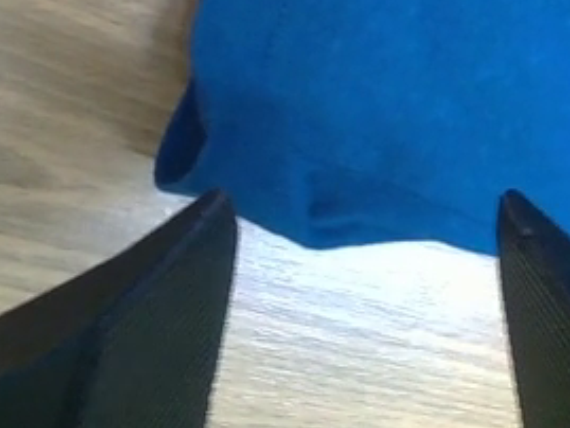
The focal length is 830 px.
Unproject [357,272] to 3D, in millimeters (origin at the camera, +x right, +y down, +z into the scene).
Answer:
(18, 14, 205)

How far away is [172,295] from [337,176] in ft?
0.269

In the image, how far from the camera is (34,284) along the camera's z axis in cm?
18.4

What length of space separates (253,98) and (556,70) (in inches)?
3.03

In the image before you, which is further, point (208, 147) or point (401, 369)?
point (401, 369)

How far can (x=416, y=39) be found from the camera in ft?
0.605

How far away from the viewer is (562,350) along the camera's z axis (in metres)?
0.095

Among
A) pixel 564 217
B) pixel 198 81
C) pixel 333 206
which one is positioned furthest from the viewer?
pixel 564 217

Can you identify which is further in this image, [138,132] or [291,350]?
[291,350]

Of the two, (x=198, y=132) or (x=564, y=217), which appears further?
(x=564, y=217)

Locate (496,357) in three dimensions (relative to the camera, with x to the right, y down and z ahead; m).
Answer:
(0.059, 0.039, 0.229)

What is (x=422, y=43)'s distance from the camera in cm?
18.6

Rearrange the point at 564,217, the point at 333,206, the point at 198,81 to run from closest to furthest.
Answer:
the point at 198,81 → the point at 333,206 → the point at 564,217

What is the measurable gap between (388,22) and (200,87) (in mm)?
44

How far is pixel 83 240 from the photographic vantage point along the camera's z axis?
183 mm

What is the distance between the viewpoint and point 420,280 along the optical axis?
212mm

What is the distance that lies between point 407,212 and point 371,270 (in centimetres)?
1.7

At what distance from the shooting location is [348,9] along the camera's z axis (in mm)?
178

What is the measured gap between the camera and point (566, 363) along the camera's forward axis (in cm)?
9.2

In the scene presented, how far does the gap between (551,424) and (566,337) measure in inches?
0.67

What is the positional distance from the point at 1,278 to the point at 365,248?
0.264ft

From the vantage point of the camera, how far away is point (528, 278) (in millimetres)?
118

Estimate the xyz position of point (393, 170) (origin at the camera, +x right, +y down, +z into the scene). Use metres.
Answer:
(0.026, -0.010, 0.196)
